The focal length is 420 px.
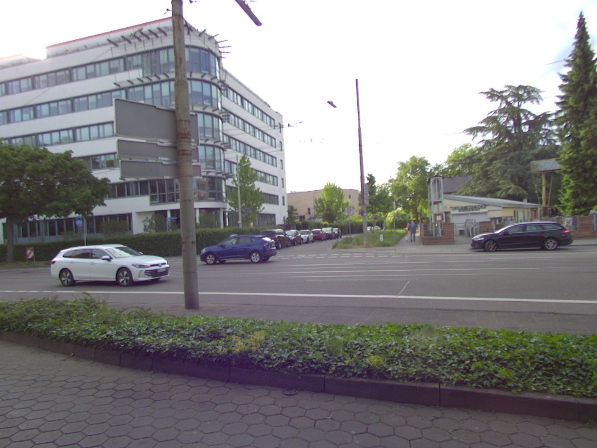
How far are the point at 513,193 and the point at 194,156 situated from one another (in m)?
65.1

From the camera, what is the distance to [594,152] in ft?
128

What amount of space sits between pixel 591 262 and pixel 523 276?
14.5 ft

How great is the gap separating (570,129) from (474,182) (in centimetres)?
3657

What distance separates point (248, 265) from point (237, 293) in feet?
32.9

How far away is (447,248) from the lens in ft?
89.1

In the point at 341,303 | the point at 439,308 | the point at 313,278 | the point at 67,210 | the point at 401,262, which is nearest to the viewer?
the point at 439,308

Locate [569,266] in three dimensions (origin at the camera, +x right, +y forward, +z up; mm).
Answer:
(8874, 14355, -1358)

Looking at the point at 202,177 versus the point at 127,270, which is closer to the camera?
the point at 202,177

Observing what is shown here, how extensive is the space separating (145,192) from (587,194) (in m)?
42.0

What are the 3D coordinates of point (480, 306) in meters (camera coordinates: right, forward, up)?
(3.79, 9.00, -1.68)

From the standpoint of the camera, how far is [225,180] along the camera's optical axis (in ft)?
145

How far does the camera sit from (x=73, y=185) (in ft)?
101

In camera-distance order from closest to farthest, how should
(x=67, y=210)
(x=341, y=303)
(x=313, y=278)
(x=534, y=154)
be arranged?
(x=341, y=303), (x=313, y=278), (x=67, y=210), (x=534, y=154)

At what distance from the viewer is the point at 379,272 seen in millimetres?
15233

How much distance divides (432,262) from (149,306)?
1266cm

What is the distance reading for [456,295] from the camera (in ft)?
33.2

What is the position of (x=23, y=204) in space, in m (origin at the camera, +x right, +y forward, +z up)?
(-20.35, 30.22, 1.39)

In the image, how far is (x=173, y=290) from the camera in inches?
521

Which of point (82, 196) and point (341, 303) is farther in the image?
point (82, 196)

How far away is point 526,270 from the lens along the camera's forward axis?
45.6 feet

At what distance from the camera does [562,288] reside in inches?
412

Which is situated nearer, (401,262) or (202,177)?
(202,177)
